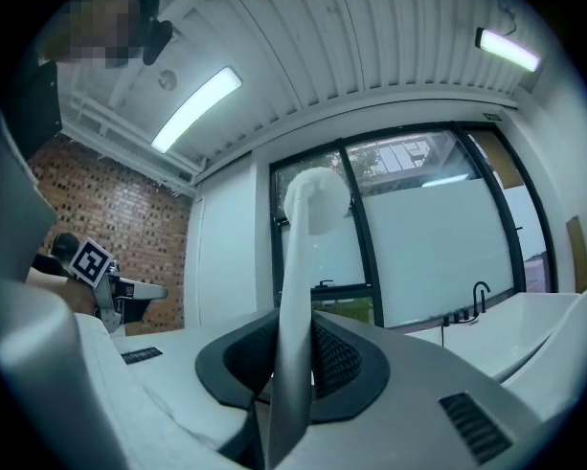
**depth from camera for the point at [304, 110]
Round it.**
2.1 metres

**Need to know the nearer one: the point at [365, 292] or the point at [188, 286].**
the point at [365, 292]

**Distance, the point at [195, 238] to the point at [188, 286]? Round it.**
1.0 metres

